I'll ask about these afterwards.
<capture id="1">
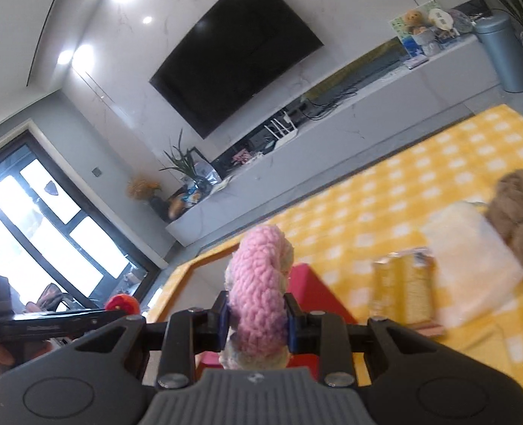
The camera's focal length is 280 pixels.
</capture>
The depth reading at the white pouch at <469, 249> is 0.25 m.
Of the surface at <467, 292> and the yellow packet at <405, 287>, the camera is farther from the yellow packet at <405, 287>.
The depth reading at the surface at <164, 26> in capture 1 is 1.74 m.
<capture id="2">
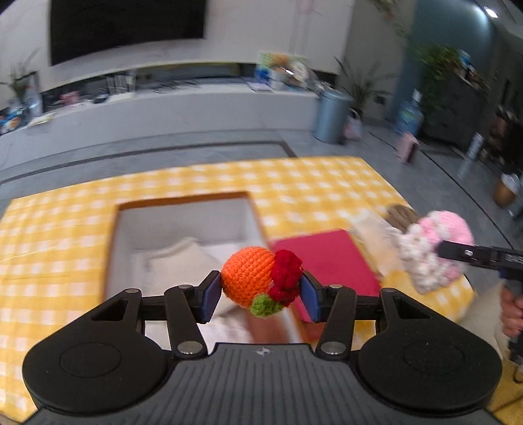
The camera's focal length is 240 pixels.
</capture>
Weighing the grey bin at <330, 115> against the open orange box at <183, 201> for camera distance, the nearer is the open orange box.
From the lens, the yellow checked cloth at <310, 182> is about 0.62 m away.
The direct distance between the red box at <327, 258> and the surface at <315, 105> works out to 1.76 m.
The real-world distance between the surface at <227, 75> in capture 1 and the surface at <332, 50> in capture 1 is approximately 0.73 m.
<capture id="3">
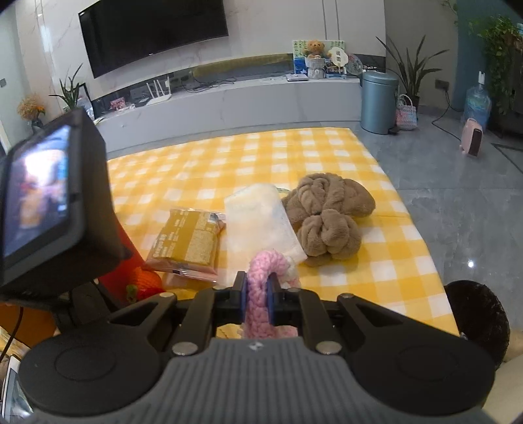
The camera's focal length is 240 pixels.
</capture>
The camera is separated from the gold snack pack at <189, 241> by 0.27 m.
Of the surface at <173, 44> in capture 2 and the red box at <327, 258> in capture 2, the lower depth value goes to the red box at <327, 258> in capture 2.
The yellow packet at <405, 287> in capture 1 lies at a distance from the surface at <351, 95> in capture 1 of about 1.67 m.
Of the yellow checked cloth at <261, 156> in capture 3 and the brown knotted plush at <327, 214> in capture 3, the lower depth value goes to the brown knotted plush.
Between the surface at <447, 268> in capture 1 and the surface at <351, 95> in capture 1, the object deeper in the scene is the surface at <351, 95> in capture 1.
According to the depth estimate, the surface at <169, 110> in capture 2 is 1.48 m from the camera.
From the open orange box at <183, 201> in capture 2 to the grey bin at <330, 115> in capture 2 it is 1.61 m.
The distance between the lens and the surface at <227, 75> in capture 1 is 1.80 m.
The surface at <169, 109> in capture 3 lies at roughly 1.57 m from the camera.
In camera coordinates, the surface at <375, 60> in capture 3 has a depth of 1.43 m.
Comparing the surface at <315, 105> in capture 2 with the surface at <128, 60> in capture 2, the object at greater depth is the surface at <315, 105> in capture 2.
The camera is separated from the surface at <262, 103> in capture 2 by 1.65 m.
